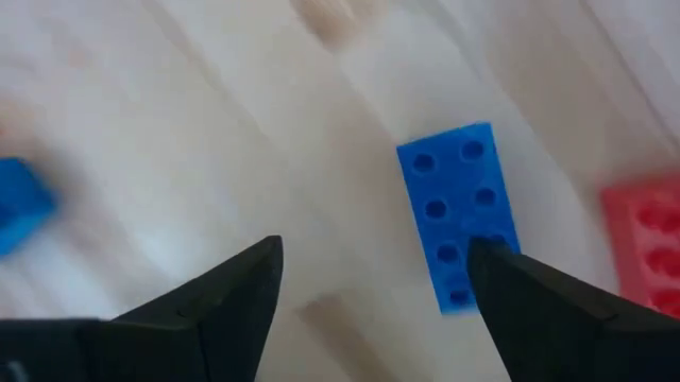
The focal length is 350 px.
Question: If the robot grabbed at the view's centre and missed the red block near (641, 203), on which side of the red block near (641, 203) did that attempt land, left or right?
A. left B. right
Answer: A.

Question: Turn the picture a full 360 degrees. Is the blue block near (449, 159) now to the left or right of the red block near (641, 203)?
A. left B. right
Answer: A.

